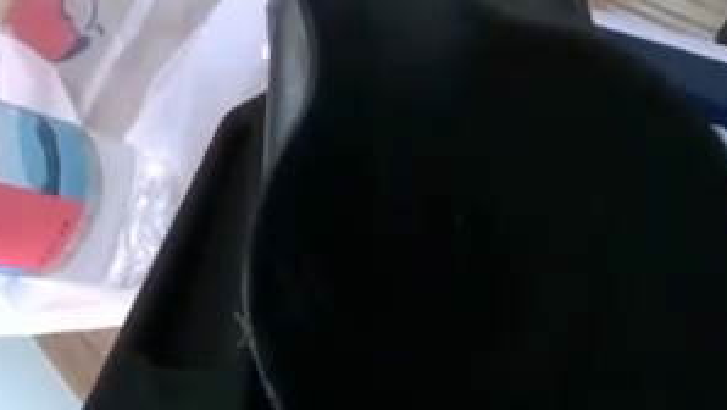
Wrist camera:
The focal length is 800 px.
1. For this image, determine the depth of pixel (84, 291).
25.8 cm
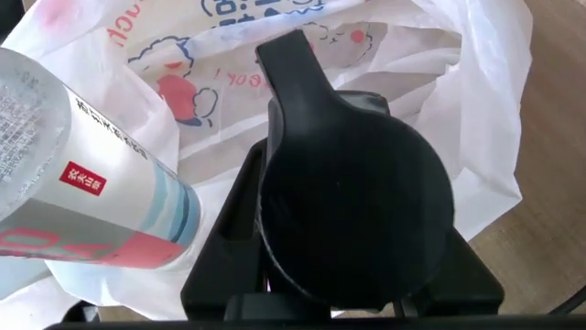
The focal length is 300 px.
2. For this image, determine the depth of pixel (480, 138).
15.8 cm
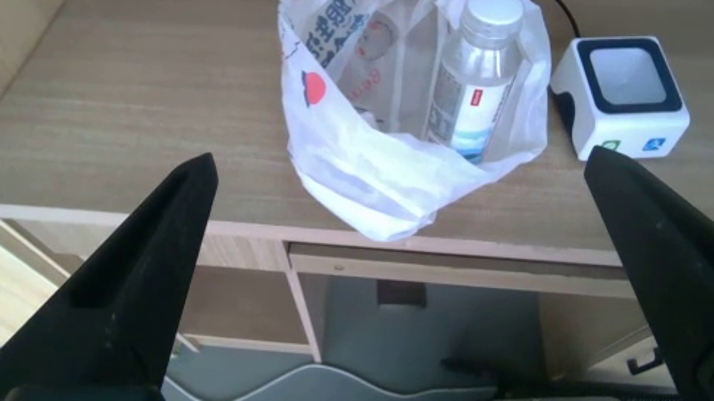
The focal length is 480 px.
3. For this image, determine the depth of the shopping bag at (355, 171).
38.5 cm
